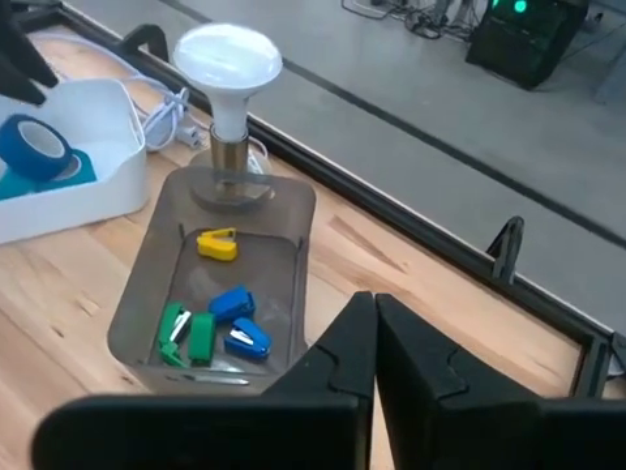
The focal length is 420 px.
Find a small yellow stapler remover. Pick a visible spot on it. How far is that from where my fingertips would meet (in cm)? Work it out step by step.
Where the fingertips would meet: pixel (376, 309), depth ~ 10.9 cm
Small yellow stapler remover: pixel (217, 240), depth ~ 42.7 cm
Ahead = object depth - fingertip depth = 42.7 - 10.9 = 31.8 cm
Right of the fingertips ~ -13.0 cm
Down from the fingertips ~ -1.5 cm
Total distance = sqrt(ahead**2 + right**2 + down**2) = sqrt(31.8**2 + (-13.0)**2 + (-1.5)**2) = 34.4 cm
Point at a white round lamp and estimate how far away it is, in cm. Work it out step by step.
Location: (227, 58)
Opposite edges: (174, 52), (254, 93)
Size in the image = sqrt((254 - 174)**2 + (93 - 52)**2) = 90 px
Physical size ~ 7.8 cm
Distance from the camera = focal length * physical size / size in the image = 420 * 7.8 / 90 = 36.4 cm
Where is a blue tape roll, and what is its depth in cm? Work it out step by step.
Location: (34, 149)
Opposite edges: (12, 168), (51, 128)
Size in the image = sqrt((51 - 12)**2 + (168 - 128)**2) = 56 px
Physical size ~ 5.6 cm
Distance from the camera = focal length * physical size / size in the image = 420 * 5.6 / 56 = 42.0 cm
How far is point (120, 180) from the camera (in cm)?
40.8
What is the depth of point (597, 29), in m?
2.77
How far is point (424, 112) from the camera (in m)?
2.32
